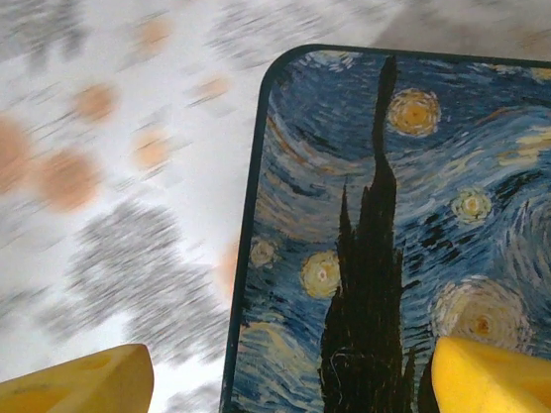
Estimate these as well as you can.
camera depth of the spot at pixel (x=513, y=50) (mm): 171
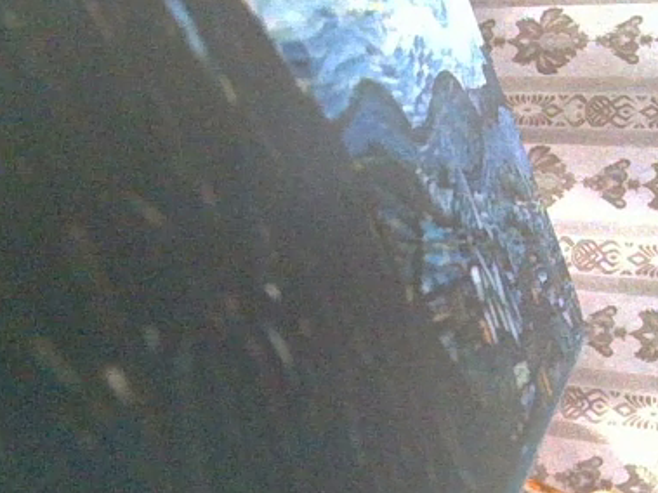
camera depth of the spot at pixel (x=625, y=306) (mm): 660
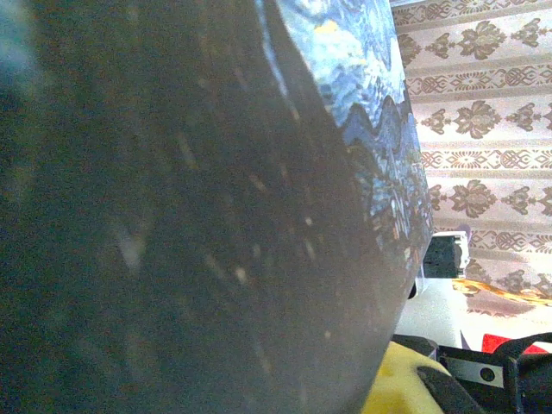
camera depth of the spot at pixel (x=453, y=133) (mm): 613
